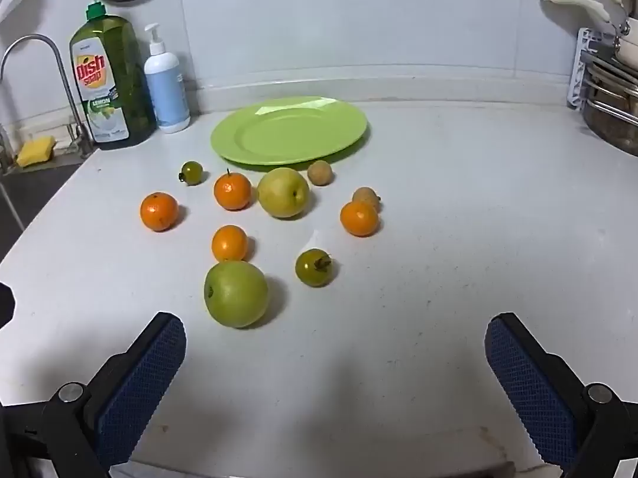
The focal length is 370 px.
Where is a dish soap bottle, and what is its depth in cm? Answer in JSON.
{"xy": [105, 51], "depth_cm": 44.3}
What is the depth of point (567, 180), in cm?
40.5
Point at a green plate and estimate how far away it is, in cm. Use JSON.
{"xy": [279, 131], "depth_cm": 52.9}
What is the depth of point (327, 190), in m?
0.40
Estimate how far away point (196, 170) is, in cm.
42.2
